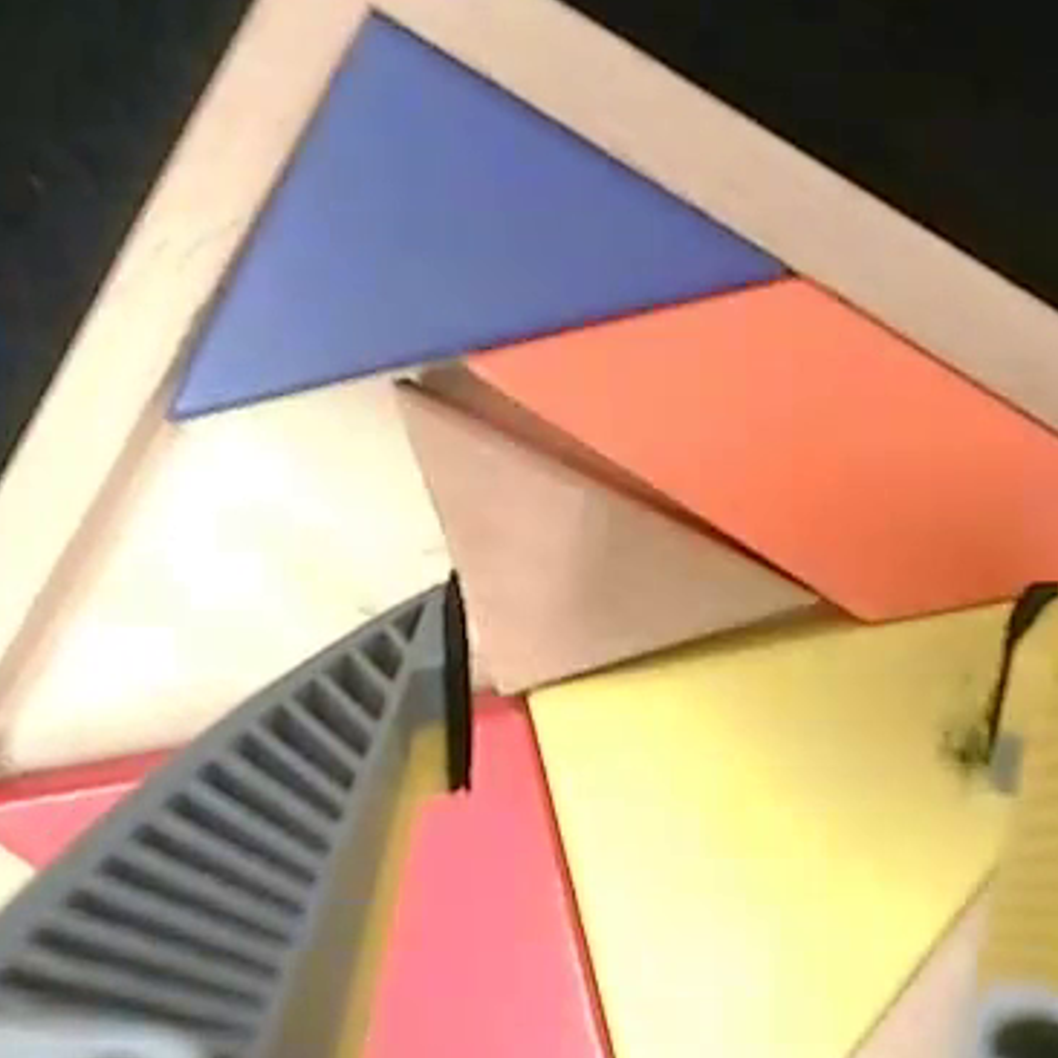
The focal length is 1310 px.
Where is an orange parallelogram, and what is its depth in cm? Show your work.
Position in the image: (851, 446)
Endpoints: (783, 574), (912, 344)
Apparent span = √((912 - 783)² + (574 - 344)²) = 264 px
Real span ≈ 2.7 cm
Distance = focal length × real span / apparent span = 1310 × 2.7 / 264 = 13.4 cm
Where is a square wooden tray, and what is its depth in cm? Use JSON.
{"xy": [591, 70], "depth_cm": 13.1}
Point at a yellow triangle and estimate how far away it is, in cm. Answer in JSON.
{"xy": [764, 880], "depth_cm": 14.4}
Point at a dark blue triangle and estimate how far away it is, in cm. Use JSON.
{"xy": [449, 226], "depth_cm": 13.9}
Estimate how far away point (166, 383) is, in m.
0.15
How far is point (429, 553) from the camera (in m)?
0.15
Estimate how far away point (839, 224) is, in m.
0.13
